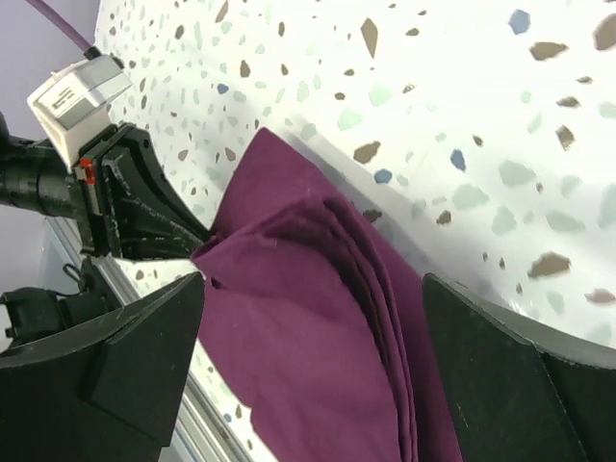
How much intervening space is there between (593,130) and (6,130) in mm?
397

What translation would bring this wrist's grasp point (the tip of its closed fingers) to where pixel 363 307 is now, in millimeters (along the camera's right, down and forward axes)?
(32, 27, 91)

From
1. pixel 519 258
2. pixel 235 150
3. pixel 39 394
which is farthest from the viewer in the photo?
pixel 235 150

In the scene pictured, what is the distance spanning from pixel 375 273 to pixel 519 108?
142 millimetres

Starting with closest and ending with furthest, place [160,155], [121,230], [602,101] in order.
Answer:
[602,101] → [121,230] → [160,155]

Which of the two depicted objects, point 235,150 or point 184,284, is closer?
point 184,284

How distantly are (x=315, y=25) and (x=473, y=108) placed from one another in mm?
163

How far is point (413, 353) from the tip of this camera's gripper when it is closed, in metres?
0.13

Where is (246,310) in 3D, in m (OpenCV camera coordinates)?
(-0.057, 0.061, 0.316)

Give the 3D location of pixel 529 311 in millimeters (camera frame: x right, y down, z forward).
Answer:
(142, 49, 248)

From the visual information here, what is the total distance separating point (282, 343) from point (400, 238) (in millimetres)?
123

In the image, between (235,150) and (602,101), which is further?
(235,150)

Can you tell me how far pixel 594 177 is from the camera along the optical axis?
8.70 inches

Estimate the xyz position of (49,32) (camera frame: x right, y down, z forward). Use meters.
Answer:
(-0.411, -0.316, 0.577)

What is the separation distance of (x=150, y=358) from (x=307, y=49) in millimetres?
313

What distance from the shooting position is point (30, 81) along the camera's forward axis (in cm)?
60.0

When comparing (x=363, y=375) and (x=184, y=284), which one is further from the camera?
(x=363, y=375)

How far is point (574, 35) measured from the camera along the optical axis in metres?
0.22

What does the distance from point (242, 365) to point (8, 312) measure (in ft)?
1.21

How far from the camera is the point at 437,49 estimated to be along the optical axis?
269 millimetres

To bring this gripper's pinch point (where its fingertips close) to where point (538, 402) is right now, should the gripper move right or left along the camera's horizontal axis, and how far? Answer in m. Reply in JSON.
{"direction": "right", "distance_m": 0.045}

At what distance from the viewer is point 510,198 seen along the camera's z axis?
25.0cm

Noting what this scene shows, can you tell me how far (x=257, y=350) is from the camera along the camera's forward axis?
319mm

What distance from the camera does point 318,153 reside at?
0.34 m

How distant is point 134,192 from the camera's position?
0.928 feet

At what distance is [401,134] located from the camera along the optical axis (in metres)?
0.29

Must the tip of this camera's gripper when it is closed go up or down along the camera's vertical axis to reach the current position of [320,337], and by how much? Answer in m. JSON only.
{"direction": "down", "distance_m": 0.052}
